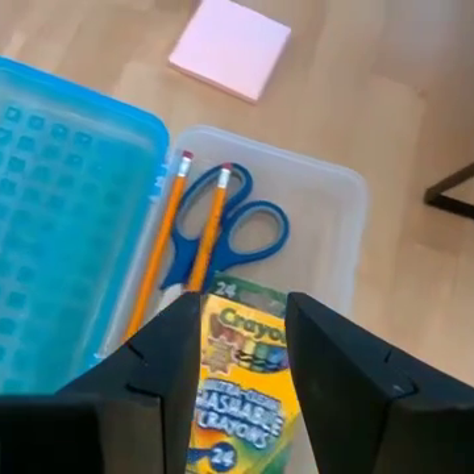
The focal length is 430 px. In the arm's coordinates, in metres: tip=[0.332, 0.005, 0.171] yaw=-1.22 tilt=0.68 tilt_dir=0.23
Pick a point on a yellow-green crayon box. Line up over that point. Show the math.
Yellow-green crayon box: at (241, 383)
Going straight down, the gripper lands at: (197, 358)
Offset right in the picture ≈ 0.023 m
Offset up in the picture ≈ -0.016 m
Picture right, in the arm's axes = (cos(yaw), sin(yaw)) = (cos(-1.22), sin(-1.22)) = (0.344, -0.939)
Picture up, in the arm's axes = (-sin(yaw), cos(yaw)) = (0.939, 0.344)
Move = offset right × picture right + offset up × picture up = 0.023 × (0.344, -0.939) + (-0.016) × (0.939, 0.344) = (-0.007, -0.027) m
Target = tip + move = (0.332, 0.005) + (-0.007, -0.027) = (0.325, -0.022) m
Distance to move = √((-0.007)² + (-0.027)²) = 0.028 m
Lined up before moving (within 0.02 m)? 0.028 ≥ 0.02, so no
